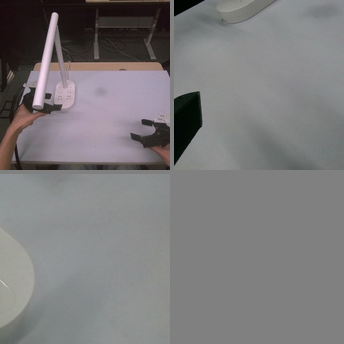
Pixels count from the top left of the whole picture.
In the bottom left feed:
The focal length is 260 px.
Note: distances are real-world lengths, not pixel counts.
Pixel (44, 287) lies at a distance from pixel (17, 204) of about four inches.
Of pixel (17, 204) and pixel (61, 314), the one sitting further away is pixel (17, 204).
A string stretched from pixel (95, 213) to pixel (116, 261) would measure three inches.
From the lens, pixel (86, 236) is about twelve inches away.
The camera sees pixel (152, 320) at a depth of ten inches.
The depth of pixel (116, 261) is eleven inches.
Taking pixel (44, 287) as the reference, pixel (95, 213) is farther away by three inches.
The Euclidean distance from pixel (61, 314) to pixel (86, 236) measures four inches.
